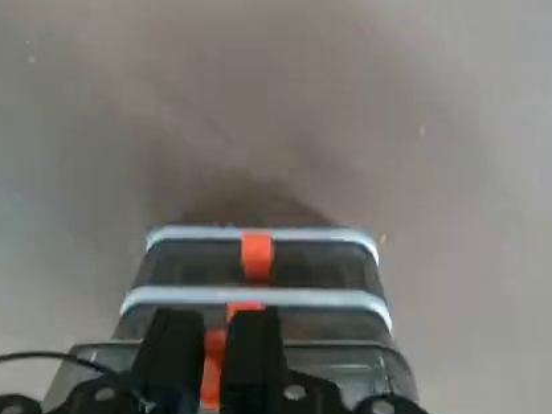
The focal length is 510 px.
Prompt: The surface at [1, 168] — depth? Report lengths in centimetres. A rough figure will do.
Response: about 27 centimetres

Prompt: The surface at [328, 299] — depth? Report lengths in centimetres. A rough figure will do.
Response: about 24 centimetres

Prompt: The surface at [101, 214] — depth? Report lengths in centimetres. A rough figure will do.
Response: about 29 centimetres

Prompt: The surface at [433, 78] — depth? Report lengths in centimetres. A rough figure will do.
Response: about 24 centimetres

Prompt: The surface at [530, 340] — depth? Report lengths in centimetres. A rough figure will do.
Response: about 33 centimetres

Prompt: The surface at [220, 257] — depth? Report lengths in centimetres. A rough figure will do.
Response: about 27 centimetres

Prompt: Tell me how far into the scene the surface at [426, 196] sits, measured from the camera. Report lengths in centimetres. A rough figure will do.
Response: about 27 centimetres

